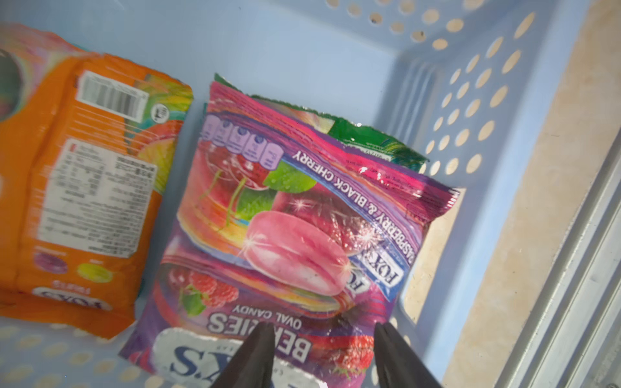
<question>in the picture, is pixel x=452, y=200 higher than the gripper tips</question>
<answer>Yes</answer>
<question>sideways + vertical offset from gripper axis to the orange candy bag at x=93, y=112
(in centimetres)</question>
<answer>Left: 13.4 centimetres, up: 7.6 centimetres</answer>
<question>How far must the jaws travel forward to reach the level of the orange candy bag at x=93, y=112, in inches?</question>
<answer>3.0 inches</answer>
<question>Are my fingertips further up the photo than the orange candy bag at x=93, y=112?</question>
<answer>No</answer>
